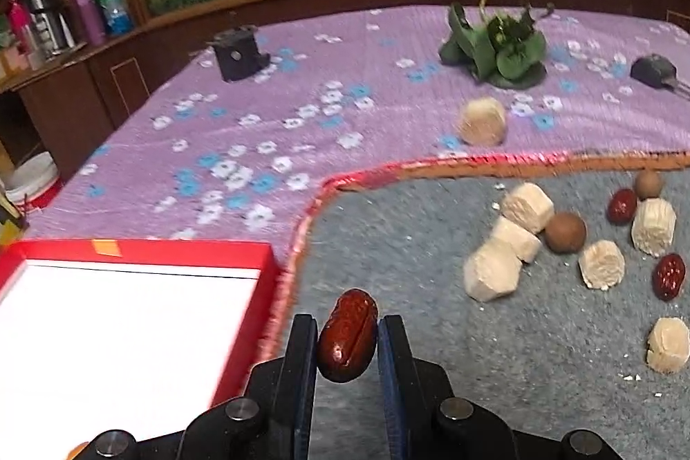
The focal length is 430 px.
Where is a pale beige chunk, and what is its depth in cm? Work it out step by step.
Pixel: (493, 268)
Endpoints: (468, 294), (514, 253)
Span in pixels = √((514 - 468)² + (294 - 253)²) = 62 px
Physical span ≈ 3.2 cm
Depth = focal length × physical span / span in pixels = 430 × 3.2 / 62 = 22.2 cm
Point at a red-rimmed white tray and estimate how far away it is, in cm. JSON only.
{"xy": [75, 339], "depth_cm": 23.3}
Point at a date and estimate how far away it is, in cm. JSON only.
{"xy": [670, 271], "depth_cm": 18.4}
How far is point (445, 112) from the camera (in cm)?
37.6
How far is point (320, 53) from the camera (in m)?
0.561
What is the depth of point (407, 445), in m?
0.073
